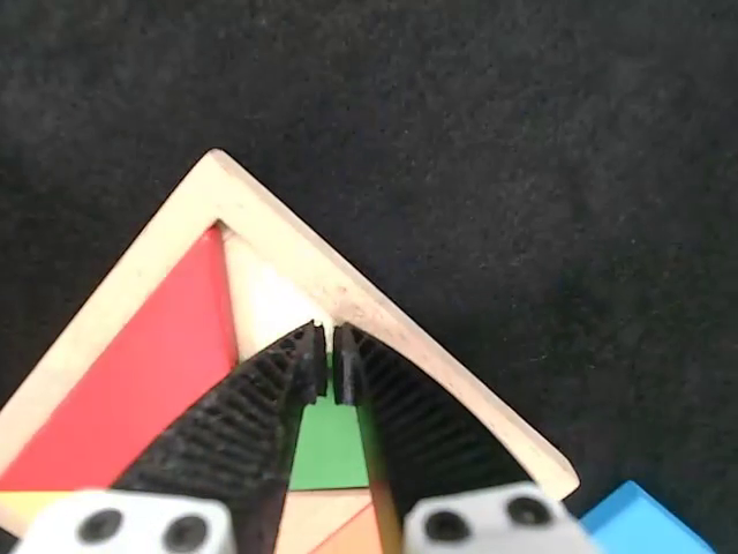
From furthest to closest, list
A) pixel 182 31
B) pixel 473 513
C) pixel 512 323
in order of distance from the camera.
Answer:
1. pixel 512 323
2. pixel 182 31
3. pixel 473 513

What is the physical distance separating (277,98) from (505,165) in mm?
53

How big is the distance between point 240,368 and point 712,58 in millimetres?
119

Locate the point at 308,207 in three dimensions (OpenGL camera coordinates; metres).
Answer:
(-0.013, 0.014, -0.122)

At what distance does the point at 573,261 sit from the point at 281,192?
0.071 m

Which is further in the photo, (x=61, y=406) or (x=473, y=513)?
(x=61, y=406)

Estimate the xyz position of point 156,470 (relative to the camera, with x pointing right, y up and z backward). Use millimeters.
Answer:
(-34, -33, -86)

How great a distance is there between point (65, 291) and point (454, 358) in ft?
0.326

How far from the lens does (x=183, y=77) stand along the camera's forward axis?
0.369 ft

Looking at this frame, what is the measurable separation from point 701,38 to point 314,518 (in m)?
0.151

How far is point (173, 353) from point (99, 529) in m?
0.055

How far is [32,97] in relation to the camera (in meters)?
0.114

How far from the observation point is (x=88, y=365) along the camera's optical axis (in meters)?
0.129

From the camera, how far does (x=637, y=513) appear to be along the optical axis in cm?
14.4

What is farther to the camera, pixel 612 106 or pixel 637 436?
pixel 637 436

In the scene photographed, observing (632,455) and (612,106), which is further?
(632,455)

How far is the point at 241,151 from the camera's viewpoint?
0.387 feet

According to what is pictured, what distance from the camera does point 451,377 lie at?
0.129m

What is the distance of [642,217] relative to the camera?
0.122m

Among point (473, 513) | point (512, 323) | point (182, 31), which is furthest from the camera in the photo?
point (512, 323)

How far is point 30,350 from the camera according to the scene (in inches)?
5.38

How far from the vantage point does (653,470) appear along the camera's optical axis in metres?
0.149

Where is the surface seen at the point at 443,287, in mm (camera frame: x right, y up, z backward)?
(20, -5, -129)
